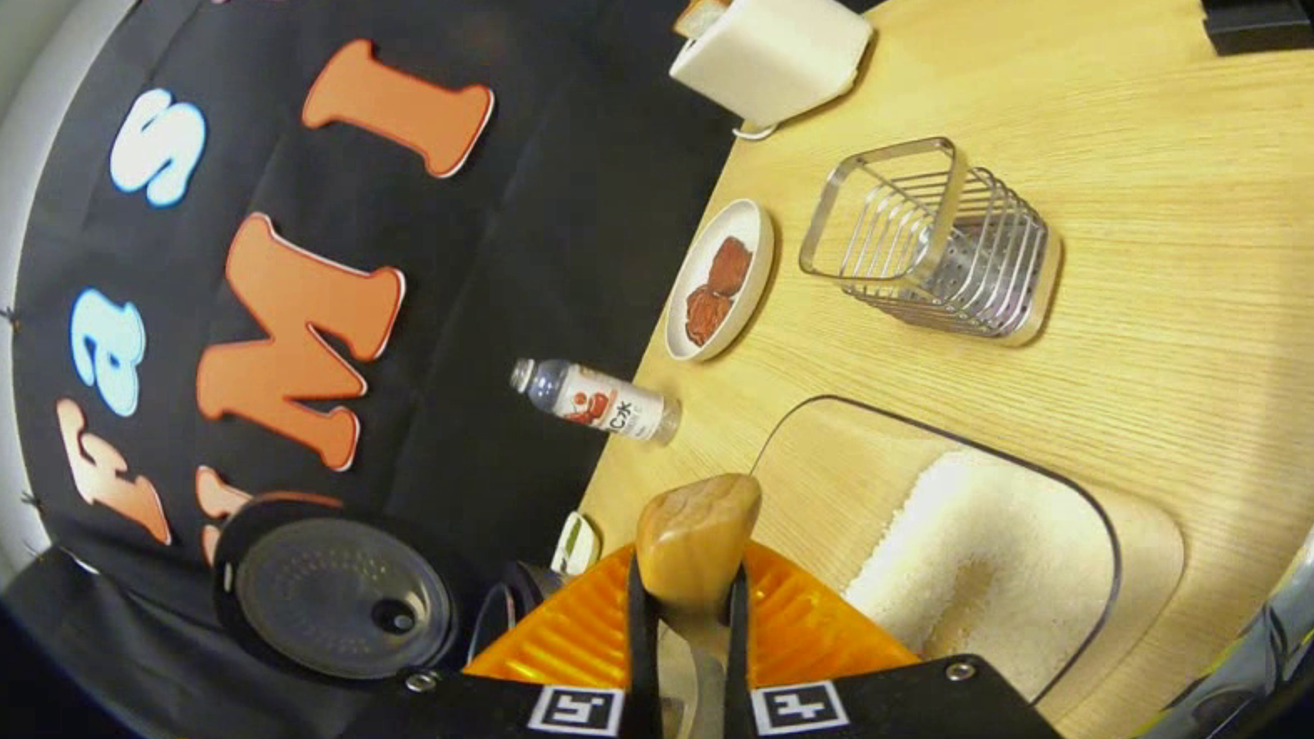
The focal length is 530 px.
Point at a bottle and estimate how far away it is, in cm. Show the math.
Pixel: (577, 395)
Opposite edges: (514, 371), (676, 429)
Size in pixels = √((676 − 514)² + (429 − 371)²) = 172 px
Physical size ≈ 19.4 cm
Distance = focal length × physical size ÷ size in pixels = 530 × 19.4 ÷ 172 = 59.8 cm
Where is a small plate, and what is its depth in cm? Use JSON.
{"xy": [739, 223], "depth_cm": 63.9}
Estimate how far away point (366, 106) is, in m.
0.653
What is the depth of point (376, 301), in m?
0.695
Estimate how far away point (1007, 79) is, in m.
0.305
